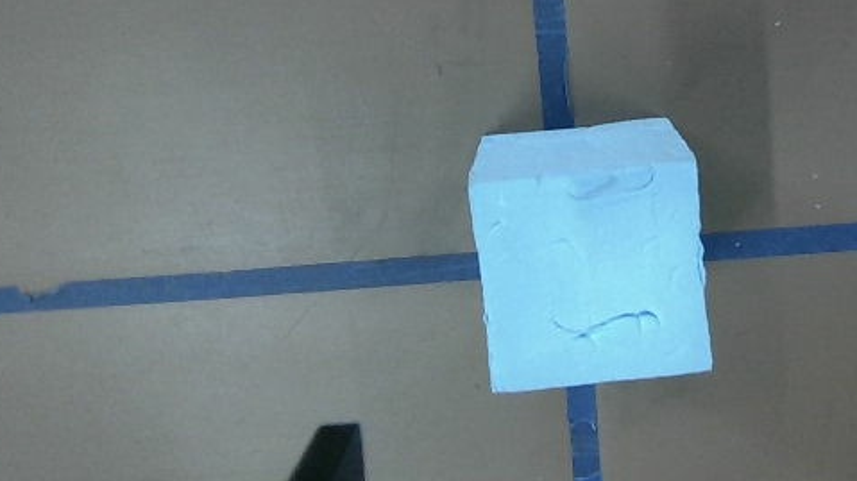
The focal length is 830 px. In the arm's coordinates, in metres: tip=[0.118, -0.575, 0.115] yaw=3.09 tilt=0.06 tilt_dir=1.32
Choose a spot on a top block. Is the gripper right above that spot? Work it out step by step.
Top block: pixel (584, 213)
Where the gripper would land: (597, 318)
Error right in the image ≈ -0.002 m
Error up in the image ≈ 0.029 m
Image right, in the arm's axes = (cos(yaw), sin(yaw)) = (cos(3.09), sin(3.09)) = (-0.999, 0.052)
Image up, in the arm's axes = (-sin(yaw), cos(yaw)) = (-0.052, -0.999)
Move = error right * image right + error up * image up = -0.002 * (-0.999, 0.052) + 0.029 * (-0.052, -0.999) = (0.000, -0.029) m
New position = tip + move = (0.118, -0.575) + (0.000, -0.029) = (0.118, -0.604) m
Length of the move = sqrt(0.000^2 + (-0.029)^2) = 0.029 m
Lined up (within 0.02 m)? 0.029 >= 0.02, so no
